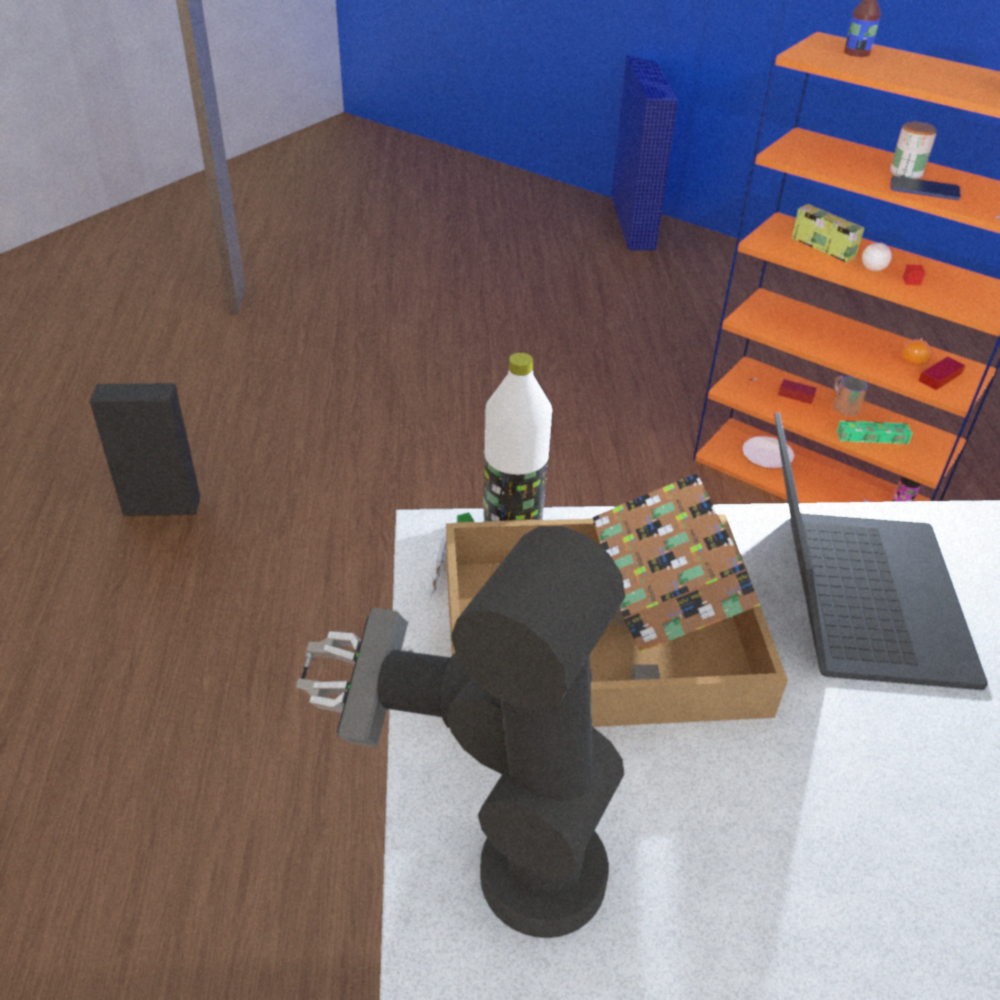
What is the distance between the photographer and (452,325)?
11.569 feet

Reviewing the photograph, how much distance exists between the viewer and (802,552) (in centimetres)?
120.9

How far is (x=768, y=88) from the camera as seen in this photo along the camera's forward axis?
227.8 centimetres

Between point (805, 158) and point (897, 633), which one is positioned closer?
point (897, 633)

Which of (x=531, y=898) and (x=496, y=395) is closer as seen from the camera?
(x=531, y=898)

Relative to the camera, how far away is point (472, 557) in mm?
1435

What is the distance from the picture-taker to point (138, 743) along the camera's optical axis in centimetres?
219.3

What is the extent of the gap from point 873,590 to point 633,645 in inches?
14.27

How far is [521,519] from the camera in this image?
141.7cm

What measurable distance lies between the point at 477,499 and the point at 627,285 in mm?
1353

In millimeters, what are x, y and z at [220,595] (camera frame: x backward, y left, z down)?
(-2529, 704, 241)

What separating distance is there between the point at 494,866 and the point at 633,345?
2.614m

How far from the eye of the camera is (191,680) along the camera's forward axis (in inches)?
91.58

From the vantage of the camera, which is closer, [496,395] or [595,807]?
[595,807]

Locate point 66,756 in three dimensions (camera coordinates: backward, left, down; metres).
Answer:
(-2.163, 0.934, 0.553)

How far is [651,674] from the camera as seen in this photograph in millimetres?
1261

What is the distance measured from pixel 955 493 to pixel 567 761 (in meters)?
2.395
